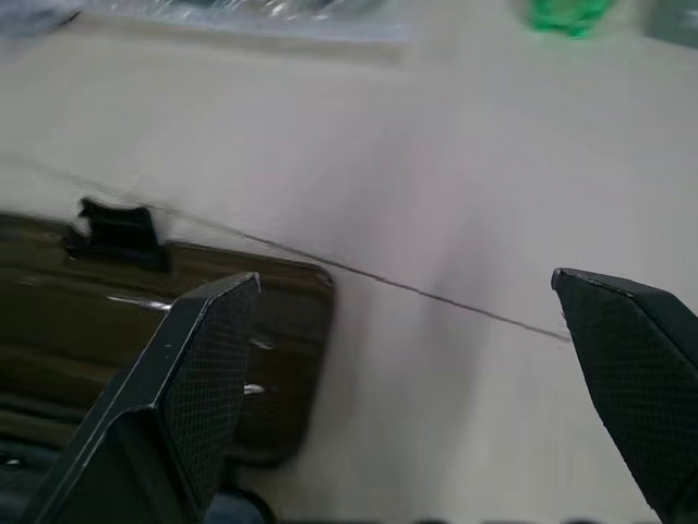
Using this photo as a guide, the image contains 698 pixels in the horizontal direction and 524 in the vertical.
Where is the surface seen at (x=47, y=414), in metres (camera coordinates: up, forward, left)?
(-0.059, 0.164, 0.114)

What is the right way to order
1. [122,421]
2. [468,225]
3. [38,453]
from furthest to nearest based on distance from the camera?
[468,225] → [38,453] → [122,421]

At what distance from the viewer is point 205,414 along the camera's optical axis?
0.228 feet

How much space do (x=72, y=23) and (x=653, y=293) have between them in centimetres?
43.0

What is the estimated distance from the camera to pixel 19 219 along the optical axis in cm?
22.2

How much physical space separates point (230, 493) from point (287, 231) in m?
0.121

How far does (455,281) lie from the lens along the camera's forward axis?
205 mm

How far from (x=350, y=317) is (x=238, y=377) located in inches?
4.38

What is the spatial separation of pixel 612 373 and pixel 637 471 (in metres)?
0.016

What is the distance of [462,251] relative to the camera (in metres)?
0.215

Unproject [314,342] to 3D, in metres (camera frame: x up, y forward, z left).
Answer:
(-0.035, 0.186, 0.013)

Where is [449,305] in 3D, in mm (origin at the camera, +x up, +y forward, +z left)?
(-20, 198, -49)

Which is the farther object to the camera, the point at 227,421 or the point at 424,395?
the point at 424,395

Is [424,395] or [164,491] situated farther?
[424,395]

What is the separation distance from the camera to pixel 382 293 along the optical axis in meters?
0.201

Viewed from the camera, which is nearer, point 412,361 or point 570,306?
point 570,306

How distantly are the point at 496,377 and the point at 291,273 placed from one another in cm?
10.1

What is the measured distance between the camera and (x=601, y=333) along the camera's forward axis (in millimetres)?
83

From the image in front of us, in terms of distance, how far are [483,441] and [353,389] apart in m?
0.053

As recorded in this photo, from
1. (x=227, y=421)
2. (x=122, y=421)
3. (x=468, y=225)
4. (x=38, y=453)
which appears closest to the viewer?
(x=122, y=421)

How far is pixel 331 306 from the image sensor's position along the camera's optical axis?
0.196 m

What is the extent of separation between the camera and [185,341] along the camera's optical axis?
6.6 cm

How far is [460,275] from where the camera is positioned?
0.207 metres
